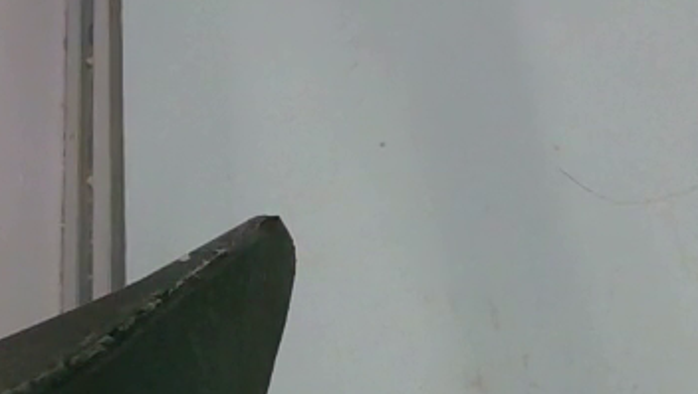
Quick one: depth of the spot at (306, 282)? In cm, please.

around 43.8 cm

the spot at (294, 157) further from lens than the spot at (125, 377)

yep

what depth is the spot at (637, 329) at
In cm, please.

around 37.3 cm

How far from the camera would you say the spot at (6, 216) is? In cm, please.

around 50.8 cm

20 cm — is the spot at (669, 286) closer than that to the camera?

nope

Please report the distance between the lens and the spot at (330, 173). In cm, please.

around 45.0 cm

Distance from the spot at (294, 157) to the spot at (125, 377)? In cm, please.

around 36.0 cm

